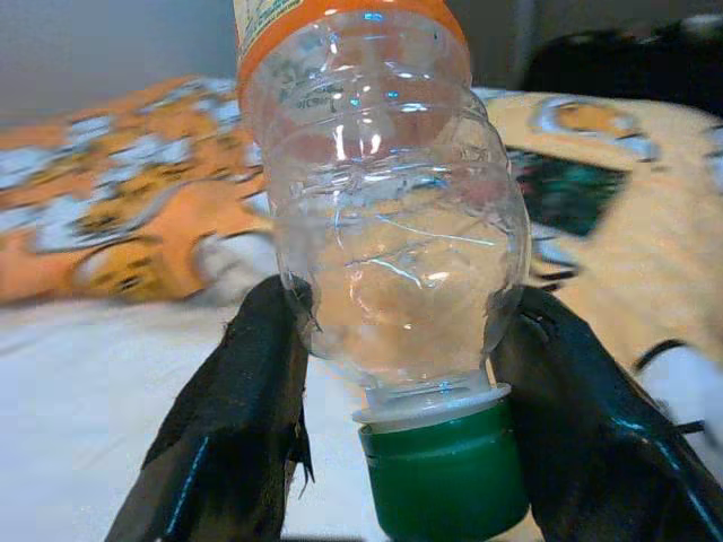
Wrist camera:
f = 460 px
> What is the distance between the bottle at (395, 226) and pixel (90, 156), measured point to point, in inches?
34.5 inches
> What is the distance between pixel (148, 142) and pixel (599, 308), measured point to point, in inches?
30.4 inches
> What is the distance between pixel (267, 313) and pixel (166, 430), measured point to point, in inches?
1.1 inches
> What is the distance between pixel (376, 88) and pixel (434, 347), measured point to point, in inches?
2.1 inches
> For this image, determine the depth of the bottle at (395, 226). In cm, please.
8.4 centimeters
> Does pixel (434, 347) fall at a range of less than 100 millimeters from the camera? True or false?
true
